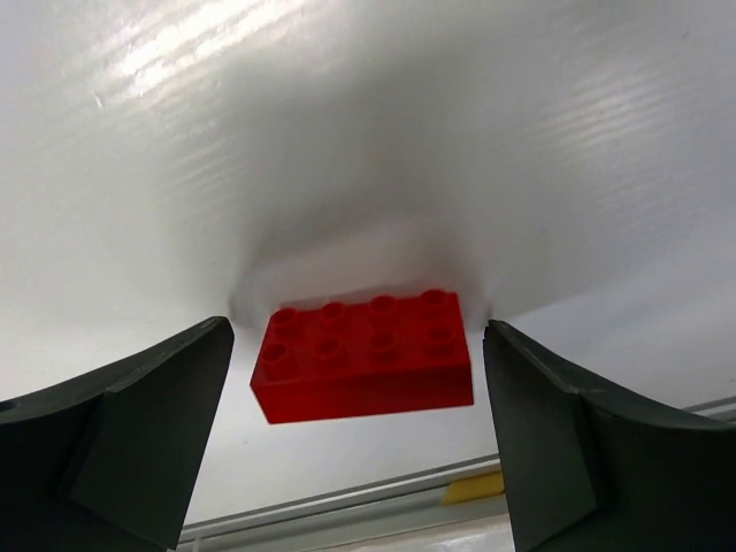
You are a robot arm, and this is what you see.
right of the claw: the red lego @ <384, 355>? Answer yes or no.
yes
